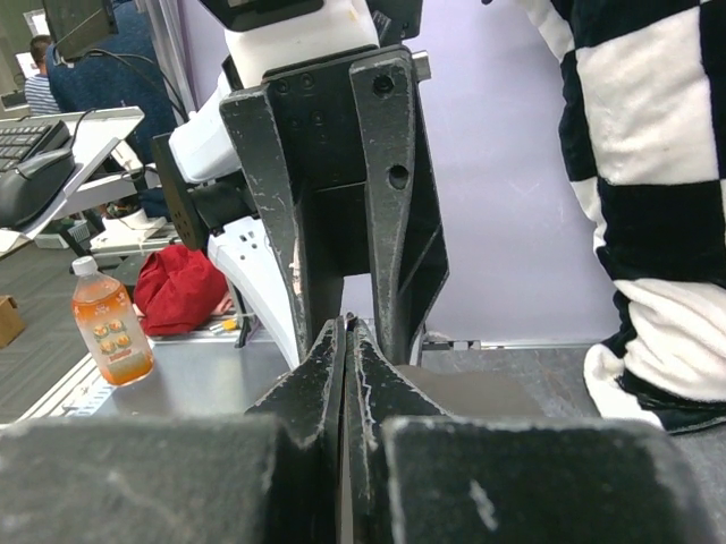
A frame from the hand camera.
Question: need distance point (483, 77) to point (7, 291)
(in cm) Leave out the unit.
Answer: 372.0

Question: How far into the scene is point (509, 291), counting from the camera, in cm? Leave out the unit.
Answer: 73.8

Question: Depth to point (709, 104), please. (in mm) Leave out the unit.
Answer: 413

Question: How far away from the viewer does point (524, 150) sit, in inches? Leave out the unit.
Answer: 25.4

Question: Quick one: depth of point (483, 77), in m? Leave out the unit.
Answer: 0.617

